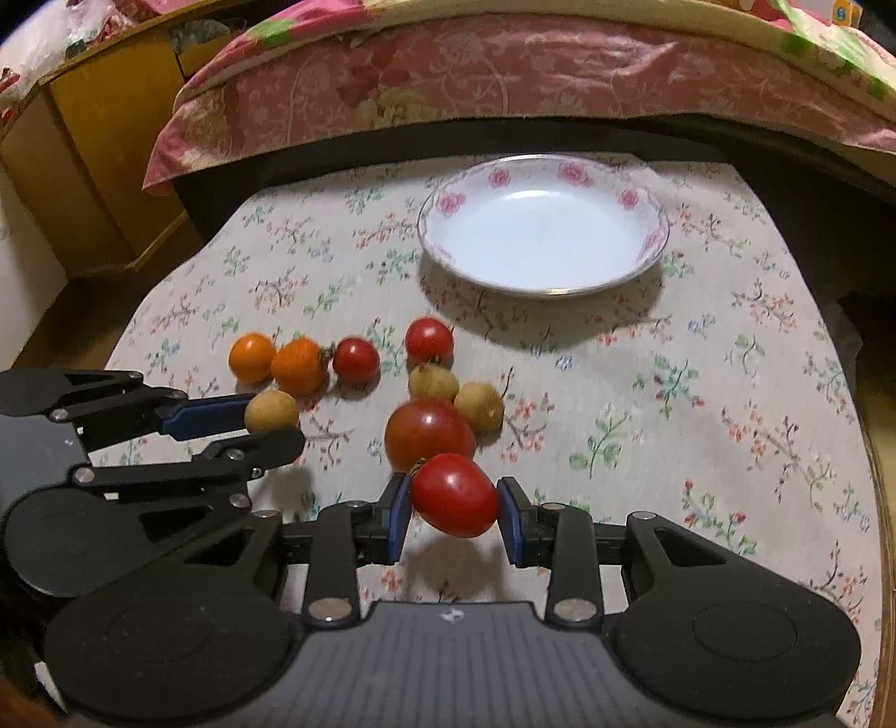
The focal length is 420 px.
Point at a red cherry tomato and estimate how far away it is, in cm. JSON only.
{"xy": [452, 494], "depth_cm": 12.7}
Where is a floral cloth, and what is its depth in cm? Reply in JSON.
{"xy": [689, 392], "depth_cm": 20.8}
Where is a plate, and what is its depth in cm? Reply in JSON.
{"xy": [539, 225], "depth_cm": 30.2}
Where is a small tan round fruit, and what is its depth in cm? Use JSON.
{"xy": [272, 407], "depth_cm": 17.5}
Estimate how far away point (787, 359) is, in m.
0.207
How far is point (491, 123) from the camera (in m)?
0.351
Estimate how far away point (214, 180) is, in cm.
44.2
